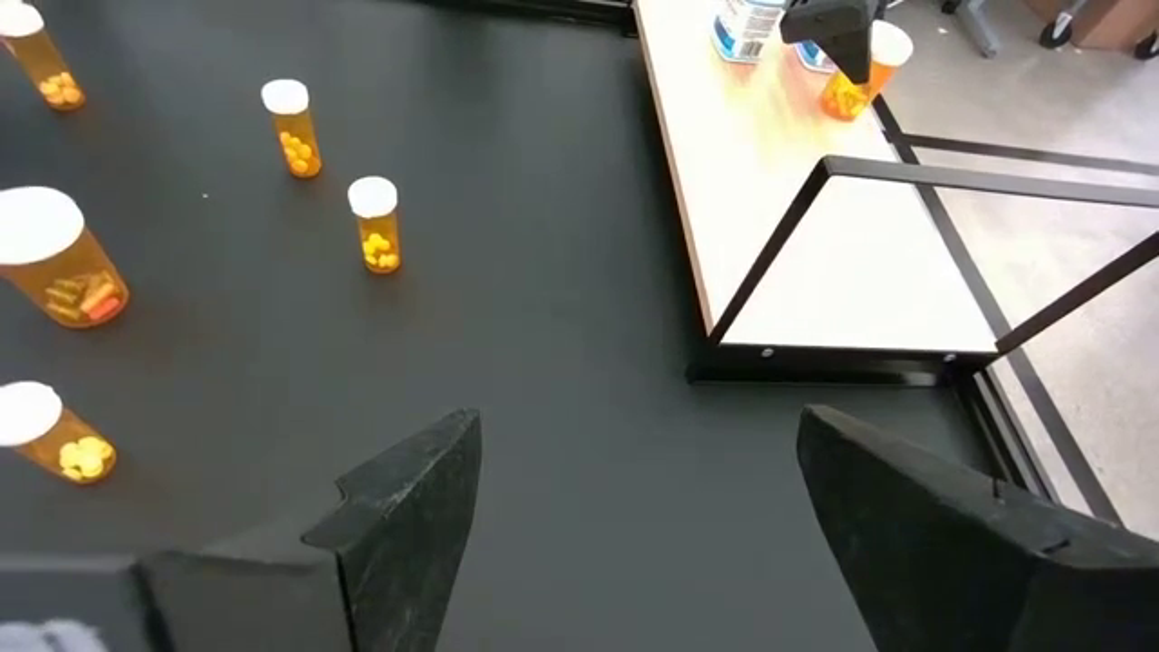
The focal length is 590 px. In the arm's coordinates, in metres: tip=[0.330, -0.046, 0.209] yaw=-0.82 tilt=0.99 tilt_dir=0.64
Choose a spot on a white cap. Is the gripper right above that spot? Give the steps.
White cap: at (42, 220)
Going straight down, the gripper lands at: (530, 623)
Error right in the picture ≈ -0.256 m
Error up in the picture ≈ 0.161 m
Picture right, in the arm's axes = (cos(yaw), sin(yaw)) = (cos(-0.82), sin(-0.82)) = (0.682, -0.731)
Picture up, in the arm's axes = (-sin(yaw), cos(yaw)) = (0.731, 0.682)
Move = error right * picture right + error up * picture up = -0.256 * (0.682, -0.731) + 0.161 * (0.731, 0.682) = (-0.057, 0.297) m
Goal = tip + move = (0.330, -0.046) + (-0.057, 0.297) = (0.273, 0.251) m
Length of the move = sqrt((-0.057)^2 + 0.297^2) = 0.302 m
Lined up (within 0.02 m)? 0.302 >= 0.02, so no
